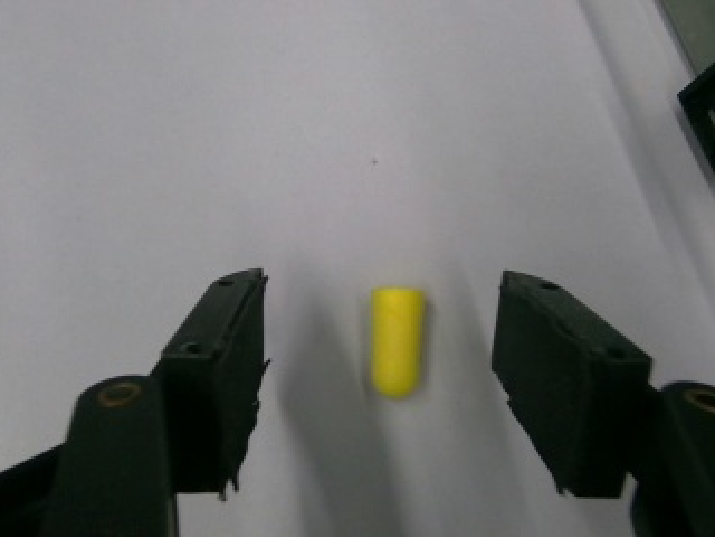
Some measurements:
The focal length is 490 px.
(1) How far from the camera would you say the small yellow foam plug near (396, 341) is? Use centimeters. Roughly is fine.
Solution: approximately 11 centimeters
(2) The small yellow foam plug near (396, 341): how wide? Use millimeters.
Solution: approximately 11 millimeters
